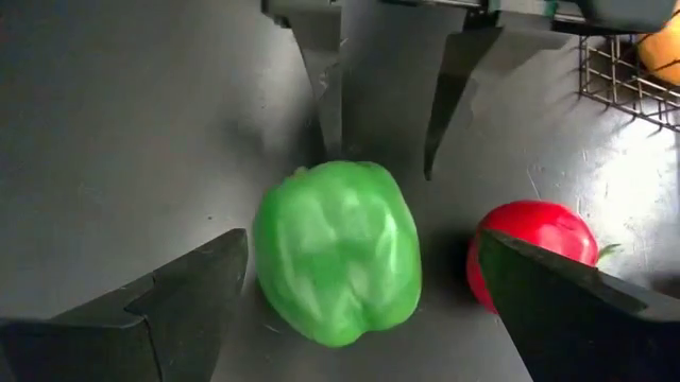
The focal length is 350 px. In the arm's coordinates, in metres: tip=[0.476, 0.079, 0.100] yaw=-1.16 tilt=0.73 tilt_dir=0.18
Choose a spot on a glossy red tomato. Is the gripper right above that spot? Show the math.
Glossy red tomato: at (539, 222)
Going straight down, the gripper lands at: (349, 260)
Gap right in the picture ≈ 0.101 m
Gap up in the picture ≈ 0.024 m
Picture right, in the arm's axes = (cos(yaw), sin(yaw)) = (cos(-1.16), sin(-1.16)) = (0.399, -0.917)
Picture up, in the arm's axes = (-sin(yaw), cos(yaw)) = (0.917, 0.399)
Move = gap right × picture right + gap up × picture up = 0.101 × (0.399, -0.917) + 0.024 × (0.917, 0.399) = (0.062, -0.083) m
Goal = tip + move = (0.476, 0.079) + (0.062, -0.083) = (0.538, -0.004) m
Length of the move = √(0.062² + (-0.083)²) = 0.104 m
Lined up (within 0.02 m)? 0.104 ≥ 0.02, so no
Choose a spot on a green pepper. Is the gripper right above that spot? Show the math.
Green pepper: at (336, 237)
Going straight down, the gripper lands at: (349, 260)
Gap right in the picture ≈ -0.006 m
Gap up in the picture ≈ 0.009 m
Picture right, in the arm's axes = (cos(yaw), sin(yaw)) = (cos(-1.16), sin(-1.16)) = (0.399, -0.917)
Picture up, in the arm's axes = (-sin(yaw), cos(yaw)) = (0.917, 0.399)
Move = gap right × picture right + gap up × picture up = -0.006 × (0.399, -0.917) + 0.009 × (0.917, 0.399) = (0.006, 0.009) m
Goal = tip + move = (0.476, 0.079) + (0.006, 0.009) = (0.482, 0.088) m
Length of the move = √(0.006² + 0.009²) = 0.011 m
Lined up (within 0.02 m)? 0.011 < 0.02, so yes
